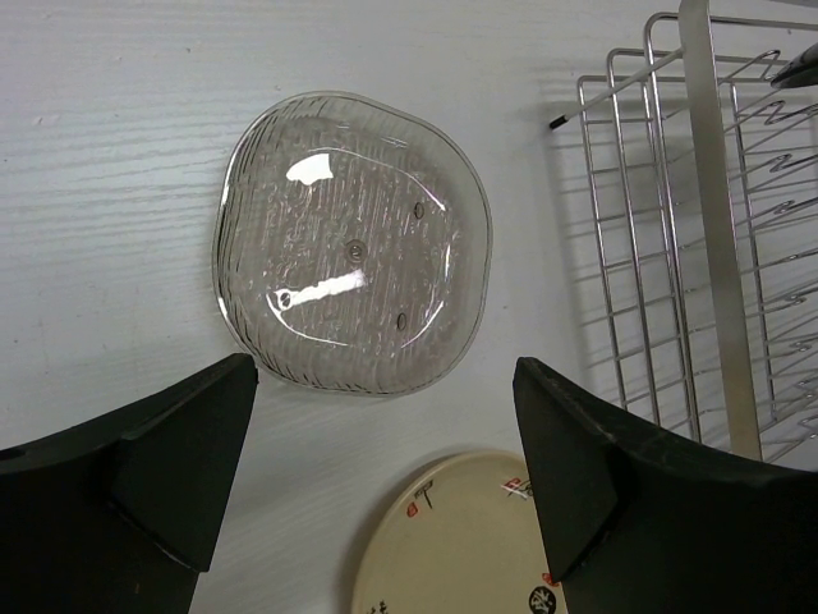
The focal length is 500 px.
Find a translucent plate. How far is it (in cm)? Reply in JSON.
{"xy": [353, 243], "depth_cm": 26.2}
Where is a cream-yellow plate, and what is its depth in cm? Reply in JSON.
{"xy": [455, 549], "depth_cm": 28.7}
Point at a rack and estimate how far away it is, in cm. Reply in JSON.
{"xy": [703, 154], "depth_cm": 23.8}
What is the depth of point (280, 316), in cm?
24.1
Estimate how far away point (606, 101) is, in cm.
35.4
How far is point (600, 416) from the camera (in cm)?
9.5
